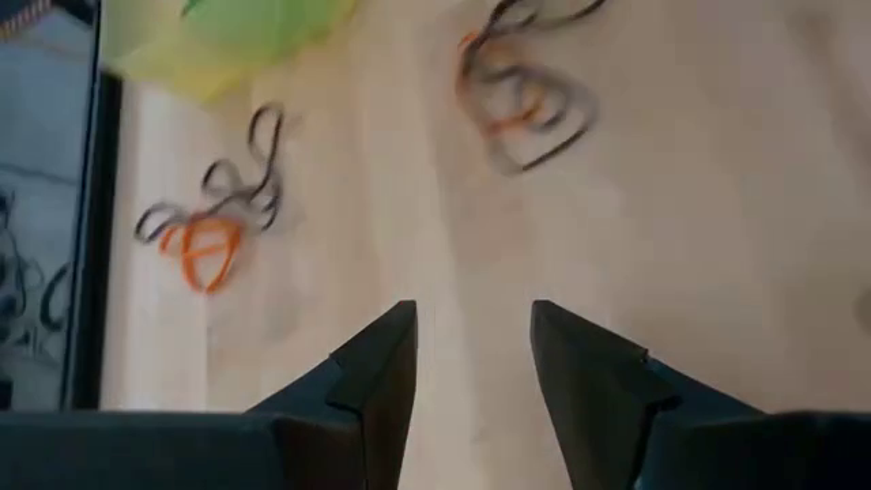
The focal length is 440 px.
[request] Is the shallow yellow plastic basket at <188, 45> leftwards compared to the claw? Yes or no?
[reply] Yes.
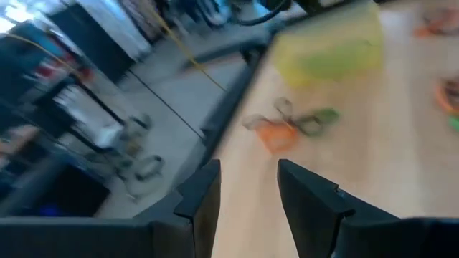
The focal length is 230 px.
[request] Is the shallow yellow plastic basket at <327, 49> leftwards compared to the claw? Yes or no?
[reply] No.
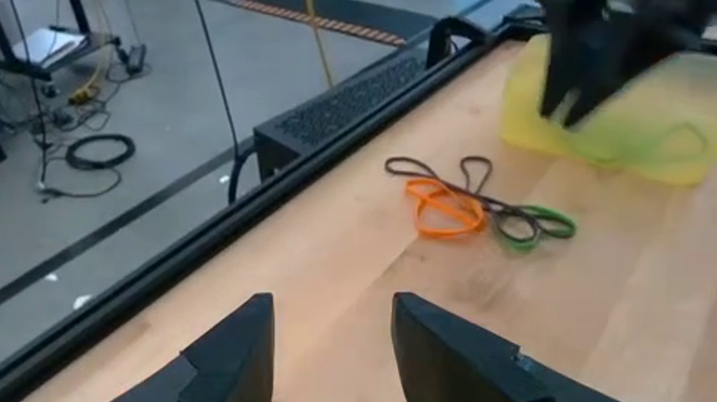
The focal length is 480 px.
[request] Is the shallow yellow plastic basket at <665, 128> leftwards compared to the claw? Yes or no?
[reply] No.
